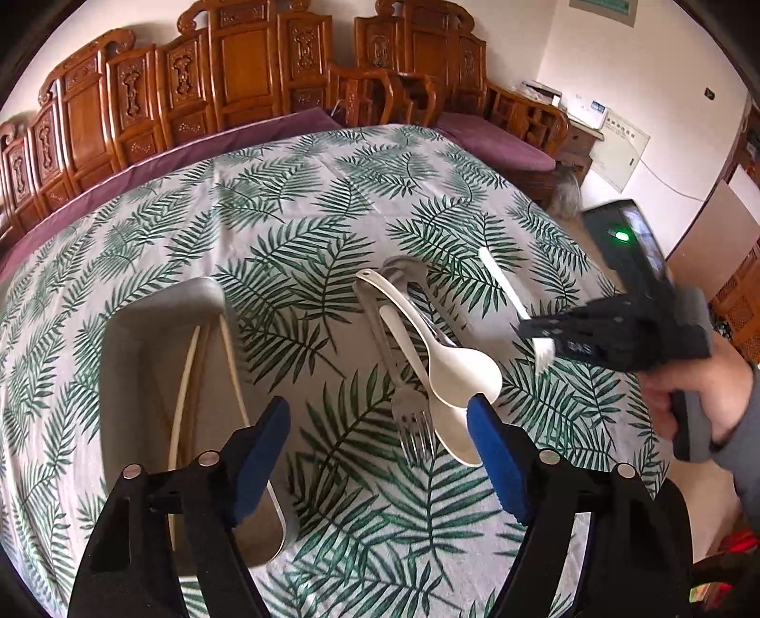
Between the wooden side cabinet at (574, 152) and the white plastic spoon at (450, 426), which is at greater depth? the wooden side cabinet
